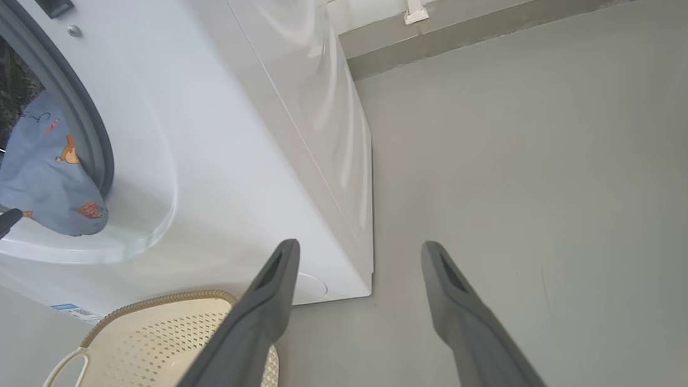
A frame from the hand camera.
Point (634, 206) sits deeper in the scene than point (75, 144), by 10.6 centimeters.
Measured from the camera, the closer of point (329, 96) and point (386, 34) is point (329, 96).
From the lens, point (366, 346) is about 39.7 centimeters away.
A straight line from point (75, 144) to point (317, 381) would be 37.8 centimeters long.
